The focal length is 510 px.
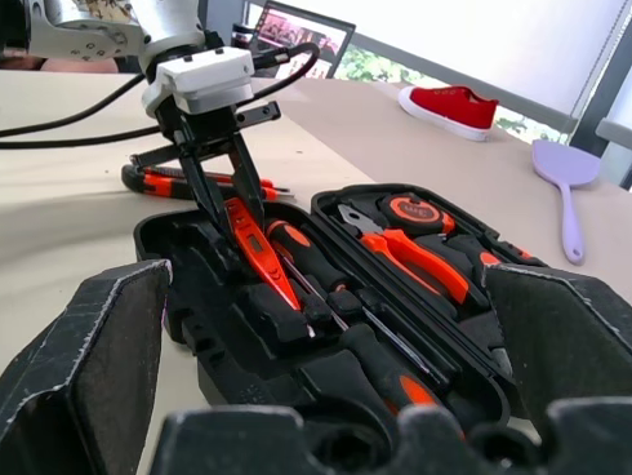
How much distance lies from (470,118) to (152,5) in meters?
0.59

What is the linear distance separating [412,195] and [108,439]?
44.3 cm

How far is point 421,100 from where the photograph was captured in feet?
2.72

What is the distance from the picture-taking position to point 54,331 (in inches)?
2.50

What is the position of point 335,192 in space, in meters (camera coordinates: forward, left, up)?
(0.451, -0.017, 0.039)

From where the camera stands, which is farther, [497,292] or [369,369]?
[369,369]

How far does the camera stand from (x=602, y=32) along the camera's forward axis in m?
0.81

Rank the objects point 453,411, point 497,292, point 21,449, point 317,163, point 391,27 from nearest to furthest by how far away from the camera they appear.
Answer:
point 21,449, point 497,292, point 453,411, point 317,163, point 391,27

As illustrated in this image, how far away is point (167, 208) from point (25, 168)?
0.13m

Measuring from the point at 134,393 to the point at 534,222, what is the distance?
54.6 centimetres

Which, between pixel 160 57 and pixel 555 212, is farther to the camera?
pixel 555 212

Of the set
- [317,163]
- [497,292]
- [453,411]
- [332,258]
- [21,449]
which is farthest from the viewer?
[317,163]

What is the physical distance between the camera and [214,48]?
316 mm

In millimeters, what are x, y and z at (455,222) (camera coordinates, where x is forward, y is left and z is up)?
(463, -125, 13)

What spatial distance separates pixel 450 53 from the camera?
3.155 feet

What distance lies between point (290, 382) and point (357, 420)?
0.04 metres

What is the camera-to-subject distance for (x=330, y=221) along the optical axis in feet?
1.34

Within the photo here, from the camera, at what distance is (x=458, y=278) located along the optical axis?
1.212ft

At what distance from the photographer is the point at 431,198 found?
491 millimetres

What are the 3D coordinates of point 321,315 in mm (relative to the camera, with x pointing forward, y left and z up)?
(305, -3, -47)

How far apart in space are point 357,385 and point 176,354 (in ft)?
0.35

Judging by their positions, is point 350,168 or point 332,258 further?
point 350,168

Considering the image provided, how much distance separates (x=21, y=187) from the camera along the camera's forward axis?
40.6 cm
